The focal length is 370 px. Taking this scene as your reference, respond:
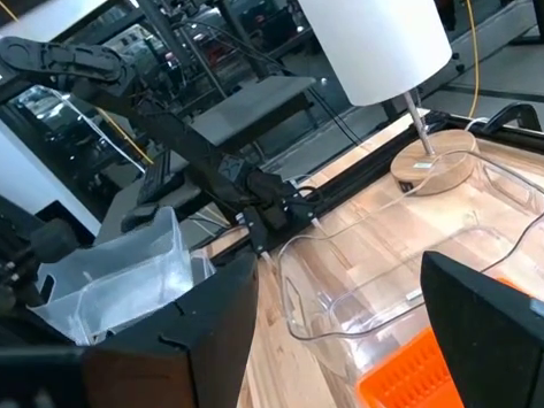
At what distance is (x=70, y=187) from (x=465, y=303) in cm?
374.5

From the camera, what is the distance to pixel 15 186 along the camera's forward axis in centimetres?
316.4

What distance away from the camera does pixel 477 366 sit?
7.3cm

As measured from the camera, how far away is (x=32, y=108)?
10.679ft

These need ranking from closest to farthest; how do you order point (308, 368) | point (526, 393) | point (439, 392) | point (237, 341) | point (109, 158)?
point (526, 393) < point (237, 341) < point (439, 392) < point (308, 368) < point (109, 158)

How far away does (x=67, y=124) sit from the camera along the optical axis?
334.8 centimetres

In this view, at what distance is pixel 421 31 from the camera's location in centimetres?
45.3

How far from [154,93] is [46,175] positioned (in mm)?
3170

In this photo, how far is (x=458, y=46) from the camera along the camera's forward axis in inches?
130.61

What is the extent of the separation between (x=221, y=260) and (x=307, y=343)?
30.7 cm

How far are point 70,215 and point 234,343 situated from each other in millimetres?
3727

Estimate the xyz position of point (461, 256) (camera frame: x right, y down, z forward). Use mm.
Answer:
(226, 63, 421)

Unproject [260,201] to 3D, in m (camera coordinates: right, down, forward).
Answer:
(-0.018, -0.004, 0.659)

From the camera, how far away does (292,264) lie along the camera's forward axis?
1.964ft

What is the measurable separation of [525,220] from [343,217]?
28.1cm

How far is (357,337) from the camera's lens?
0.415 metres

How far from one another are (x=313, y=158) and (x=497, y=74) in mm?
1610

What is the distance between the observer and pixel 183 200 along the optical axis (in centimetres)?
104.0

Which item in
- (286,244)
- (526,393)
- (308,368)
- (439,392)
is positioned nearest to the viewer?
(526,393)

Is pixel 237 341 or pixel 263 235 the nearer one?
pixel 237 341

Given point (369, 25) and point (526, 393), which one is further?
point (369, 25)

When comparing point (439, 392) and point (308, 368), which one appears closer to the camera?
point (439, 392)

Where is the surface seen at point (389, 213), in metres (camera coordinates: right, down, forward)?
(0.184, 0.014, 0.567)
